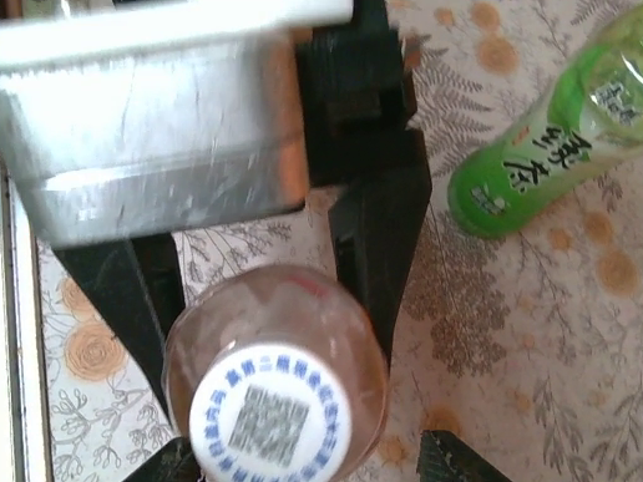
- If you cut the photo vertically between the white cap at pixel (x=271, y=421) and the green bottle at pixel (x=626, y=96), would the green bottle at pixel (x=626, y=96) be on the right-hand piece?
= yes
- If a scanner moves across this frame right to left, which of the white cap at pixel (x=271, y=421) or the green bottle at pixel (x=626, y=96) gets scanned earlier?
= the green bottle
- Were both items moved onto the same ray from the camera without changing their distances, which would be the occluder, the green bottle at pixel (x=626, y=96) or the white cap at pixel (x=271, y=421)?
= the white cap
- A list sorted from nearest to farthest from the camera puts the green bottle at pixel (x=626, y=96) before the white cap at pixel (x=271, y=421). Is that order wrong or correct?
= wrong
